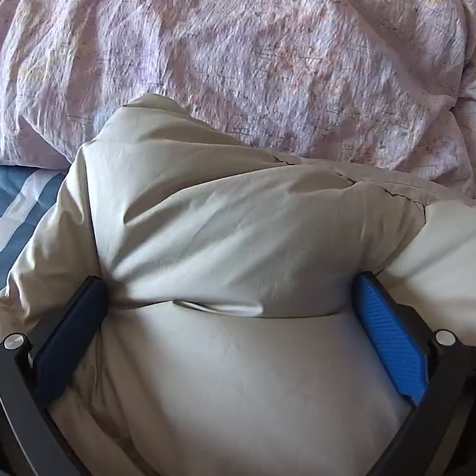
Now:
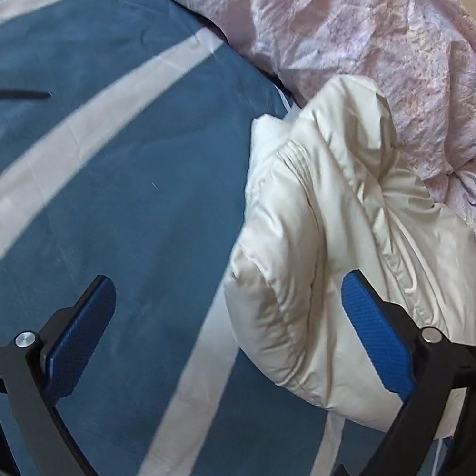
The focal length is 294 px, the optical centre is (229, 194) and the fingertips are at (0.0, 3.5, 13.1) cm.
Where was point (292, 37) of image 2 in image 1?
[80, 125]
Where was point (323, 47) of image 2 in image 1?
[116, 104]
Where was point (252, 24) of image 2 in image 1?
[47, 142]
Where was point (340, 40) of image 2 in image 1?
[130, 77]
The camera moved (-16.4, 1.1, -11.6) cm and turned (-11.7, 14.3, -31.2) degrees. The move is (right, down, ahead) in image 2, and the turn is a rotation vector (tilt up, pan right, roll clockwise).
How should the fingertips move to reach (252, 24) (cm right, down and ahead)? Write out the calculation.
Same point in image 1: (47, 142)
Lens distortion: too large to triangulate
Depth ≈ 26.5 cm
Right of the camera ≈ 2.3 cm
Down from the camera ≈ -17.4 cm
Offset = (right, down, depth) - fingertips = (2.3, -17.4, 26.5) - (0.0, 3.5, 13.1) = (2.3, -20.9, 13.4) cm
Would closing now pinch that exact spot? no
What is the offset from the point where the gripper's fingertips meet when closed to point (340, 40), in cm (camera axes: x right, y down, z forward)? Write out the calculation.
Same point in image 1: (130, 77)
Lens distortion: too large to triangulate
Depth ≈ 26.3 cm
Right of the camera ≈ 11.6 cm
Down from the camera ≈ -16.1 cm
Offset = (right, down, depth) - fingertips = (11.6, -16.1, 26.3) - (0.0, 3.5, 13.1) = (11.6, -19.6, 13.2) cm
Would closing now pinch that exact spot? no
